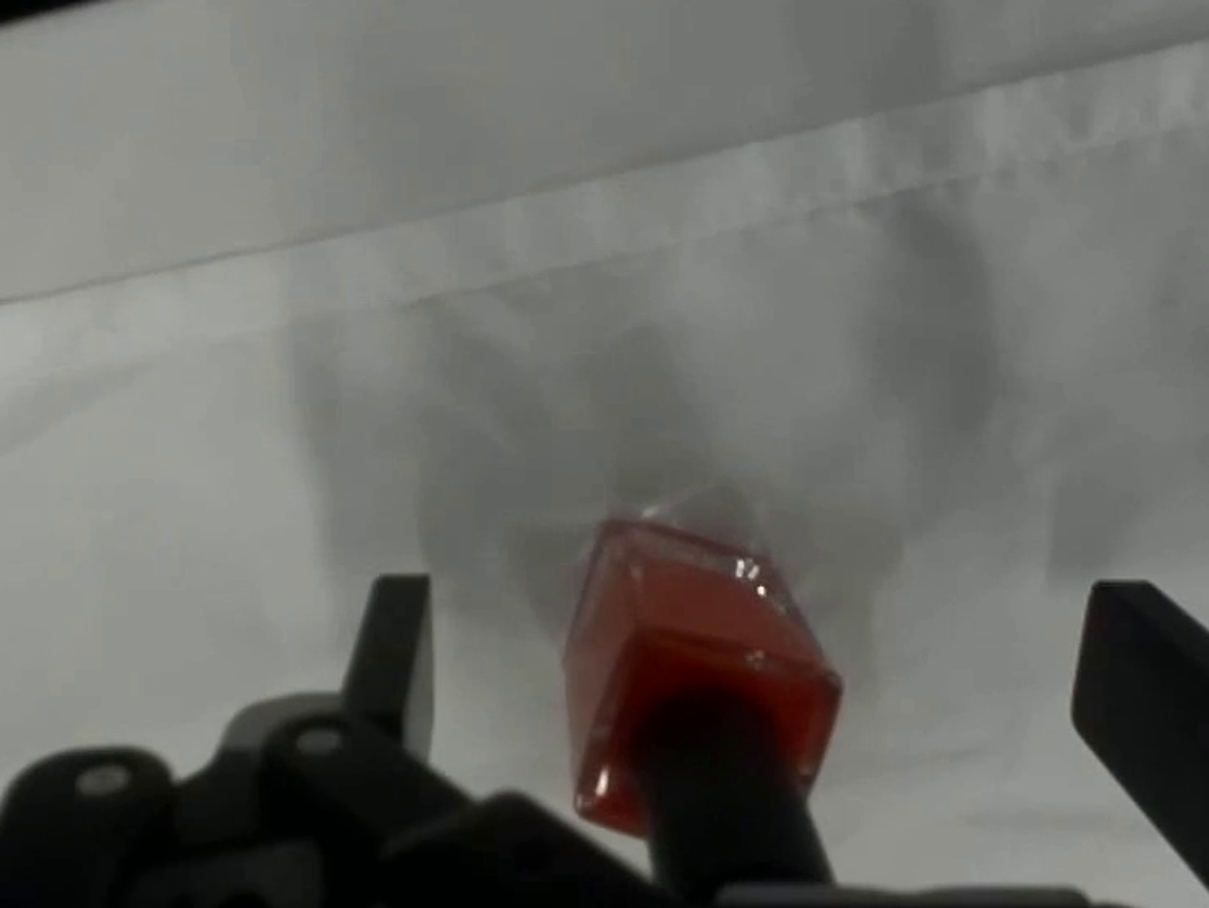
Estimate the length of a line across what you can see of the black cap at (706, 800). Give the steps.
Actual span ≈ 1.6 cm
Endpoints: (647, 813), (795, 783)
Span in the image = √((795 - 647)² + (813 - 783)²) = 151 px
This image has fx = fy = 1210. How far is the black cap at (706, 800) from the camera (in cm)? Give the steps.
Depth = focal length · actual span / span in the image = 1210 · 1.6 / 151 = 12.8 cm
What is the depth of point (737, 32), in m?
0.165
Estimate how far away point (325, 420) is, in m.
0.179
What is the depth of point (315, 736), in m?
0.115
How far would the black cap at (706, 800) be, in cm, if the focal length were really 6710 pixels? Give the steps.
Depth = focal length · actual span / span in the image = 6710 · 1.6 / 151 = 71.1 cm
